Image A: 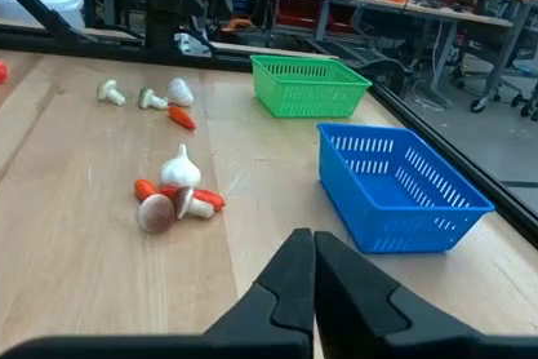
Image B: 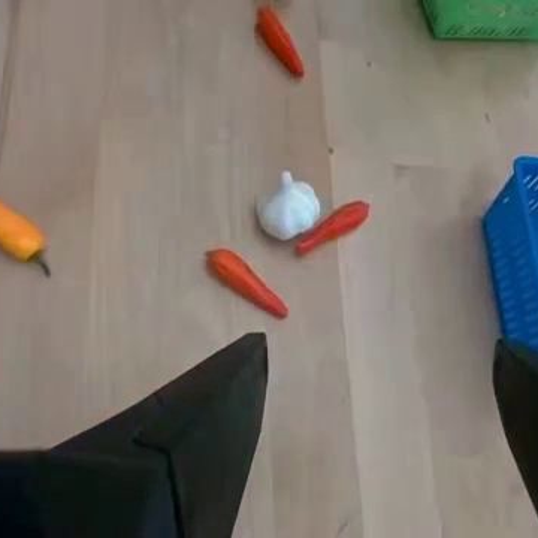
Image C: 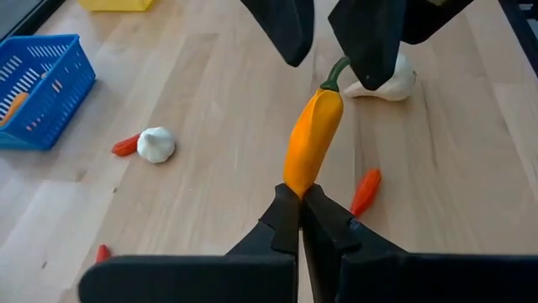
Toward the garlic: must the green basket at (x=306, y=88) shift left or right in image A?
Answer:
left
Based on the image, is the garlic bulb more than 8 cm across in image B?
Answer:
no
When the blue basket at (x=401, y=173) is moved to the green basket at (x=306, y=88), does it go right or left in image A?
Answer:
left
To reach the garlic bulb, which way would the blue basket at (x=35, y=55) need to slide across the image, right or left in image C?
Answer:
right
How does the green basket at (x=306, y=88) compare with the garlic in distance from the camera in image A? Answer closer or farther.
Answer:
farther
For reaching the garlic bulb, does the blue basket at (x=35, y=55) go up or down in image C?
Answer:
down
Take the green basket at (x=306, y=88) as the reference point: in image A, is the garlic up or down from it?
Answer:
down
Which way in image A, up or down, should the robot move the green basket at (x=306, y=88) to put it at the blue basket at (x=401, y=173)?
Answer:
down
